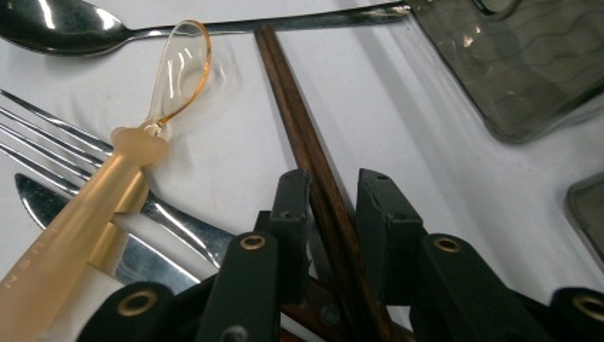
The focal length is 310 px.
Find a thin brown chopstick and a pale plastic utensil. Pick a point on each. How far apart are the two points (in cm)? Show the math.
Thin brown chopstick: pixel (372, 325), depth ≈ 8.0 cm
Pale plastic utensil: pixel (40, 280), depth ≈ 9.3 cm
Gap across the image ≈ 9.8 cm
Depth gap = 9.3 − 8.0 = 1.3 cm
Distance = √(gap across the image² + depth gap²) = √(9.8² + 1.3²) = 9.9 cm
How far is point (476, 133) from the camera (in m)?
0.123
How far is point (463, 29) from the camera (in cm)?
11.5
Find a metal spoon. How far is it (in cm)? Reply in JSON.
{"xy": [63, 27], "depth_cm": 13.5}
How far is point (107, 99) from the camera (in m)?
0.135
